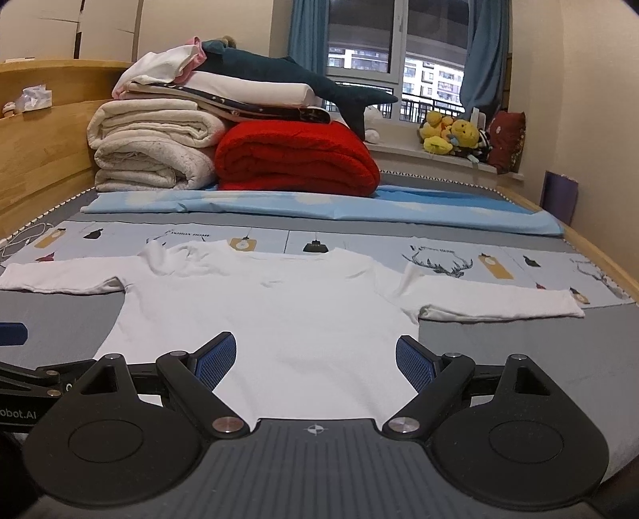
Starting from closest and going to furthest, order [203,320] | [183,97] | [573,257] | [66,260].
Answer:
[203,320] → [66,260] → [573,257] → [183,97]

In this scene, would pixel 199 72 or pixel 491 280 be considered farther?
pixel 199 72

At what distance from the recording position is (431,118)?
4.902 ft

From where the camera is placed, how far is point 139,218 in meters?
0.776

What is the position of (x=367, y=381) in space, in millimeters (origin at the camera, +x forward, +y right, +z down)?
(342, 62, 139)

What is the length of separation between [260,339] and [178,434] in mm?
359

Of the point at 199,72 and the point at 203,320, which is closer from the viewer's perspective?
the point at 203,320

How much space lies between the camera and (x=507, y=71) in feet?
5.046

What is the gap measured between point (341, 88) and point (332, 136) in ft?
0.884

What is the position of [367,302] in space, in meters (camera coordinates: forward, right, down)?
(0.495, 0.085, 0.057)

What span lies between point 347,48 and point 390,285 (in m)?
2.167

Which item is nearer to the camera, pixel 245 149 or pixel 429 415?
pixel 429 415

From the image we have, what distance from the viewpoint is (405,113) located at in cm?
203.4

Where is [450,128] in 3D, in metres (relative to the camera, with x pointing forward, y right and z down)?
(1.433, 0.755, -0.785)

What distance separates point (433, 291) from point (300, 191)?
0.635 m

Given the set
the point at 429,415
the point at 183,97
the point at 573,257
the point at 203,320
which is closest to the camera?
the point at 429,415

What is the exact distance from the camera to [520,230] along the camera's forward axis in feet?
2.877

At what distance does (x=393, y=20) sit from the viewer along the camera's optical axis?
1.682 meters

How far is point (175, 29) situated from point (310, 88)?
3.223 ft

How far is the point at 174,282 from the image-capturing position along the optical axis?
0.507m

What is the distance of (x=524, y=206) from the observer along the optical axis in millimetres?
1172

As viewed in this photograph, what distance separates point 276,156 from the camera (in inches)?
36.71

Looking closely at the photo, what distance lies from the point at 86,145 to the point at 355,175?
44.46 inches
